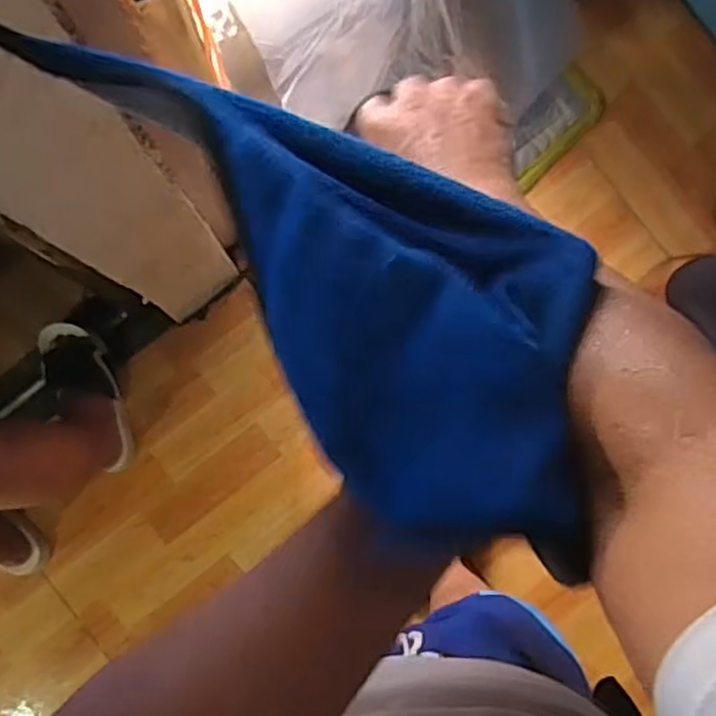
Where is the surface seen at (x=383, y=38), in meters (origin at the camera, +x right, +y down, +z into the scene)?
(0.031, -0.395, 0.972)

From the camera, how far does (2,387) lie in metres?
1.364

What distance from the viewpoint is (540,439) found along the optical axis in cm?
26.9

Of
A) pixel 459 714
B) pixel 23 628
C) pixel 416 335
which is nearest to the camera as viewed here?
pixel 416 335

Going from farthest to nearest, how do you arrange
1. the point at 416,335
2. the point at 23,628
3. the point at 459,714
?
the point at 23,628, the point at 459,714, the point at 416,335

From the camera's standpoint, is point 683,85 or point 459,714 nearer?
point 459,714

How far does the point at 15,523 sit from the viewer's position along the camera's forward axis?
1.265 m

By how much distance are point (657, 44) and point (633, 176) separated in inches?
10.48

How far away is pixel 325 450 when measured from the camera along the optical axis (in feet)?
0.934

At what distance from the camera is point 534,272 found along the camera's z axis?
309 millimetres

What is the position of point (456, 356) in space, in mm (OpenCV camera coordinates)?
(36, 1, 270)

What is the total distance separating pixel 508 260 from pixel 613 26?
136.5 cm

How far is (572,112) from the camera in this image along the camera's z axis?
137.7cm

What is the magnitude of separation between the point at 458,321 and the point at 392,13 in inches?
30.61

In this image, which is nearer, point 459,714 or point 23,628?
point 459,714

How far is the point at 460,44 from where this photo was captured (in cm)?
94.6

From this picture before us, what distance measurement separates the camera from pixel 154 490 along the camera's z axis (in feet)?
4.335

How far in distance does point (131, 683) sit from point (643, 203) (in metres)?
1.332

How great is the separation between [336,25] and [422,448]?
0.709 metres

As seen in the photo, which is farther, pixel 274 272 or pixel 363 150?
pixel 363 150

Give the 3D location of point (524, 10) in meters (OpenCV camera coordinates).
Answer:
(0.199, -0.411, 0.938)

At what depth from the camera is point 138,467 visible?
4.309 feet

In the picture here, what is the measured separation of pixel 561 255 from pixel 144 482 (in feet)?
3.752
